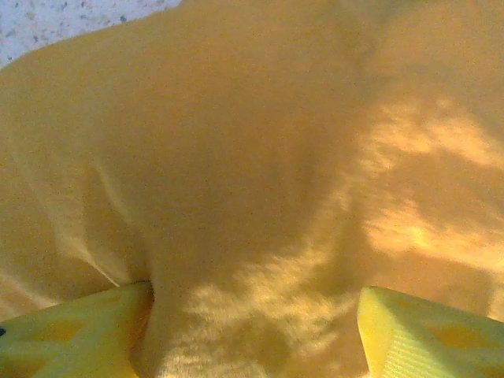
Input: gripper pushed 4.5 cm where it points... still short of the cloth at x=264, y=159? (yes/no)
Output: No.
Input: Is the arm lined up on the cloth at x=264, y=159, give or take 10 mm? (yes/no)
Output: No.
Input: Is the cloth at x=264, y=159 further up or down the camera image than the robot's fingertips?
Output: Up.
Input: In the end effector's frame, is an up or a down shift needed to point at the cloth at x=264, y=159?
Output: Up.
